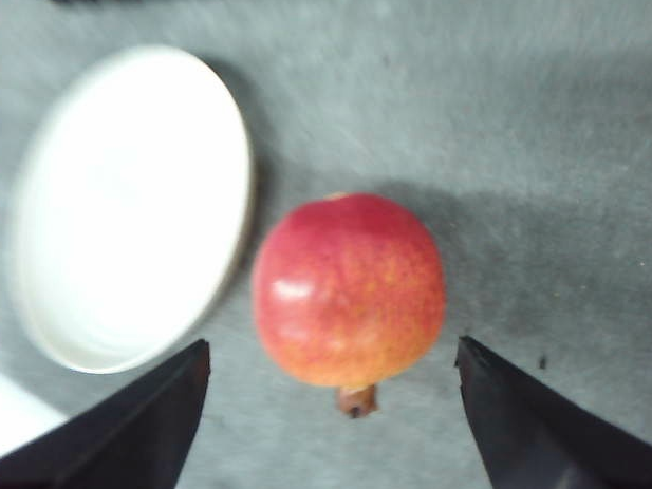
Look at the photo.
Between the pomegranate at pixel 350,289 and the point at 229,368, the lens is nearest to the pomegranate at pixel 350,289.
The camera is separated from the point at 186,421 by 4 inches.
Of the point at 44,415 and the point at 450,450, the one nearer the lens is the point at 450,450.
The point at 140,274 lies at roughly 12 inches from the camera.
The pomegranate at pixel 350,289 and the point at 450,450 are 4 inches apart.
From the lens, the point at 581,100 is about 8 inches away.
